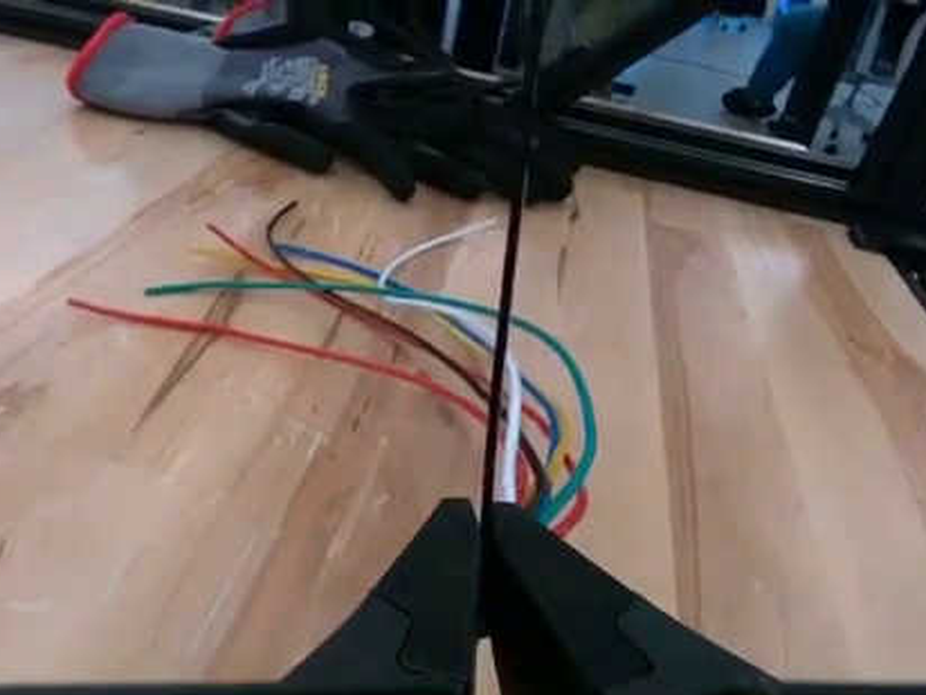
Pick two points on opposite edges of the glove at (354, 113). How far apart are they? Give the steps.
Real size ≈ 24.4 cm
Opposite edges: (79, 54), (521, 149)
Size in pixels = √((521 - 79)² + (149 - 54)²) = 452 px
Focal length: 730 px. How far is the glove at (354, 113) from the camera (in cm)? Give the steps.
Depth = focal length × real size / size in pixels = 730 × 24.4 / 452 = 39.4 cm
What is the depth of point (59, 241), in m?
0.285
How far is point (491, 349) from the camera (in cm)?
27.3
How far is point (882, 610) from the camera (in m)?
0.198
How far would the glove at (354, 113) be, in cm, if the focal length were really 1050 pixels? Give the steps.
Depth = focal length × real size / size in pixels = 1050 × 24.4 / 452 = 56.7 cm
